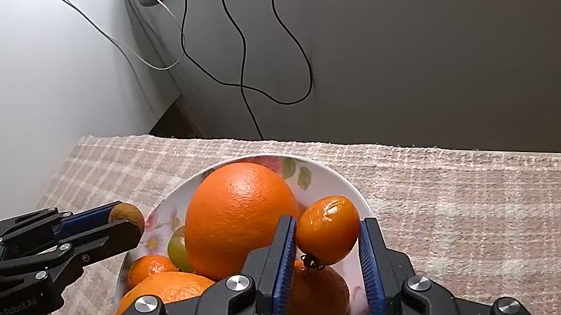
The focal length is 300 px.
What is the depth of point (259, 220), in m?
0.136
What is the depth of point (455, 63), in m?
0.446
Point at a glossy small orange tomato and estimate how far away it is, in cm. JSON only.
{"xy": [328, 229], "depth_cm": 11.0}
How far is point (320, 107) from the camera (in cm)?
60.6
